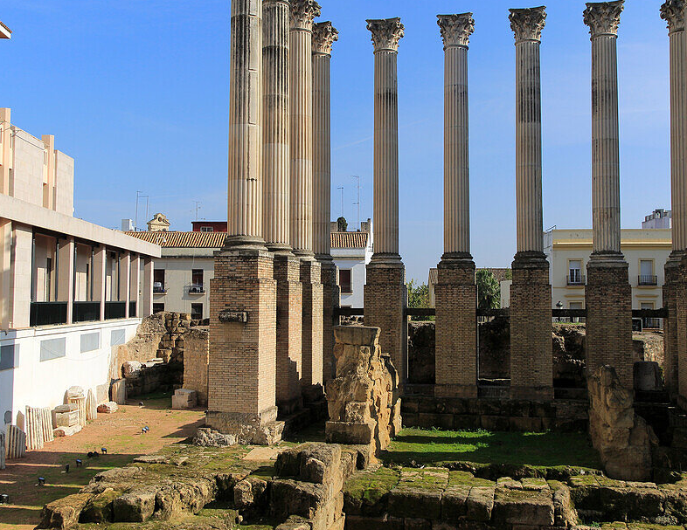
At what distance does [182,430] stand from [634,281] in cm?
2790

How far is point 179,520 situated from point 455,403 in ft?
35.4

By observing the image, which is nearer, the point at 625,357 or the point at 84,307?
the point at 625,357

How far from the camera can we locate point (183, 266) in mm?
41807

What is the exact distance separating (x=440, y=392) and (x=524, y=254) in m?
4.85

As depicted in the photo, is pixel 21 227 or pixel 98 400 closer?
pixel 21 227

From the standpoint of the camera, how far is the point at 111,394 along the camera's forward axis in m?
24.4

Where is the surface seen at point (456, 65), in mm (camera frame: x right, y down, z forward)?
(3587, -6334, 20492)

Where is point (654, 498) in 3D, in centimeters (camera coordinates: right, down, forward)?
(492, 369, 1017)

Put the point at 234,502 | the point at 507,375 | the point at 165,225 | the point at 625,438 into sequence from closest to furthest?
the point at 234,502 → the point at 625,438 → the point at 507,375 → the point at 165,225

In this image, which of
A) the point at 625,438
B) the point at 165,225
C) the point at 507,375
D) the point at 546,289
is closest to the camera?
the point at 625,438

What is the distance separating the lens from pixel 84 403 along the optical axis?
2027 centimetres

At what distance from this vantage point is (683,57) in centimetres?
1863

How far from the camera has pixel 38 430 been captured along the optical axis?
17493 millimetres

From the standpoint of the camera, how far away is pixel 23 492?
1310 centimetres

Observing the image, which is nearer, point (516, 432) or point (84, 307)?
point (516, 432)

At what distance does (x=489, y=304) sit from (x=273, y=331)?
107ft

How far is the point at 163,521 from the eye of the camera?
28.3 feet

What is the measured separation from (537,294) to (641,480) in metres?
7.03

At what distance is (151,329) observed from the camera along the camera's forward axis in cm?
2844

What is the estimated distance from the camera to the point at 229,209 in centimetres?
1514

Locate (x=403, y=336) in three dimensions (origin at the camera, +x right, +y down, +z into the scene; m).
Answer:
(1.83, 2.17, 19.79)

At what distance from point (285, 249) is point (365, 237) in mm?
27449
